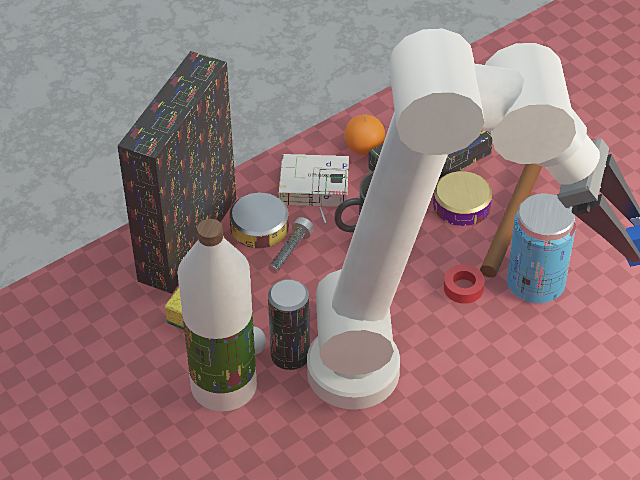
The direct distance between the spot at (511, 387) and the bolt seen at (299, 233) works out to thirty-eight centimetres.
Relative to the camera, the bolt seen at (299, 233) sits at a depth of two hundred seventeen centimetres.
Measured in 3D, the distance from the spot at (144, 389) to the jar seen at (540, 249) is fifty-six centimetres.
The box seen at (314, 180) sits two hundred twenty-three centimetres from the camera.
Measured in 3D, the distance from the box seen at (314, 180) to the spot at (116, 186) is one hundred twenty-two centimetres.
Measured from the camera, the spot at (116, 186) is three hundred thirty-seven centimetres away.
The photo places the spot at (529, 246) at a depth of two hundred two centimetres.
